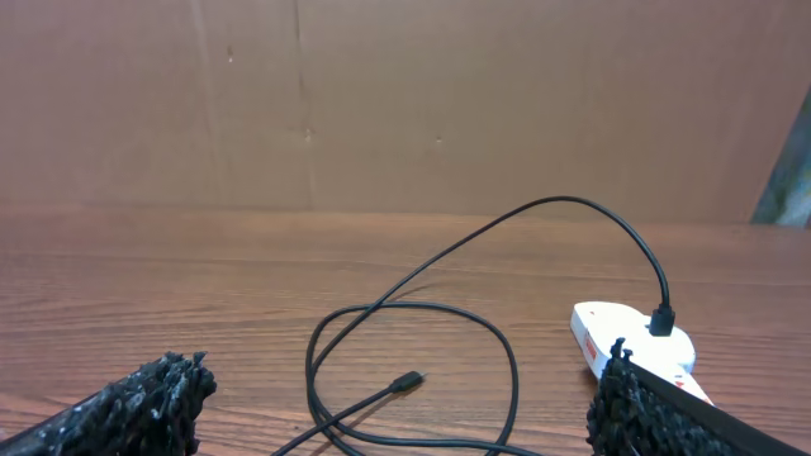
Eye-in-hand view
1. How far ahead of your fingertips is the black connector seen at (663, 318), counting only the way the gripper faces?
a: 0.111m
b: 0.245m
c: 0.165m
c
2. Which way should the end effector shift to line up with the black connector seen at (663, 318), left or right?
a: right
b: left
a
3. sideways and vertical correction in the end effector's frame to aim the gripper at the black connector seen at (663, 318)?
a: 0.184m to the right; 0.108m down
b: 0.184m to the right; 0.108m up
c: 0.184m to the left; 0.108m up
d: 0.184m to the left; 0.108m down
a
